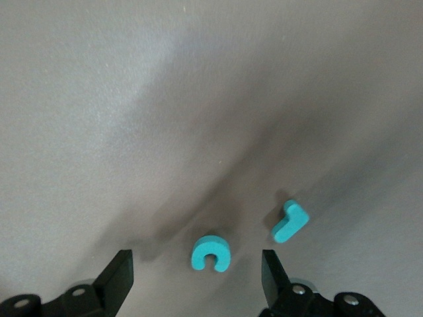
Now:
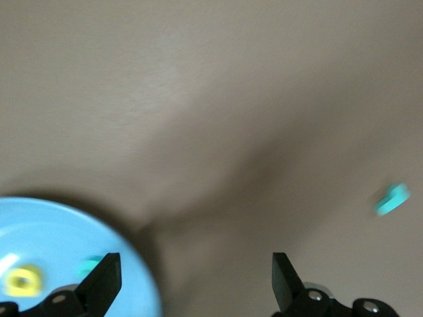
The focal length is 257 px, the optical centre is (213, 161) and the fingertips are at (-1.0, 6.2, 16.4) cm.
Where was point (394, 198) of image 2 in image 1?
[293, 220]
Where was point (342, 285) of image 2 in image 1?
out of view
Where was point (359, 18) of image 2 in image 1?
out of view
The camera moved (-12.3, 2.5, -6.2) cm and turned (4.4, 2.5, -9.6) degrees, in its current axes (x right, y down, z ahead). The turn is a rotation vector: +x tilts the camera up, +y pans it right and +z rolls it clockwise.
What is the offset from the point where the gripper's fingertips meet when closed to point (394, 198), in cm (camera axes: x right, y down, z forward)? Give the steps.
Match in image 1: (293, 220)
Lens distortion: small
Corrected for the turn = (293, 220) rotated by (-4.4, -2.5, 9.6) degrees = (270, 252)
Shift in x = 270 - 394 = -124 px
Pixels from centre = 270 - 213 = 57 px
Depth = (focal length · move right - pixels from centre · move ahead) / shift = (257 · (-12.3) - 57 · (-6.2)) / (-124) = (-3161.1 - (-353.4)) / (-124) = -2807.7 / (-124) = 22.6 cm
Right of the camera ≈ 16.1 cm
Down from the camera ≈ 3.4 cm
From the fingertips = (right, down, depth) - fingertips = (16.1, 3.4, 22.6) - (-1.0, 6.2, 16.4) = (17.1, -2.8, 6.2) cm
Would the fingertips close on that exact spot? no
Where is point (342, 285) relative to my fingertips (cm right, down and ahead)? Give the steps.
Match in image 1: out of view, so can't triangulate
Depth by eye ≈ 23.8 cm
Right of the camera ≈ 12.1 cm
Down from the camera ≈ 11.7 cm
From the fingertips = (right, down, depth) - fingertips = (12.1, 11.7, 23.8) - (-1.0, 6.2, 16.4) = (13.1, 5.5, 7.4) cm
Would the fingertips close on that exact spot? no
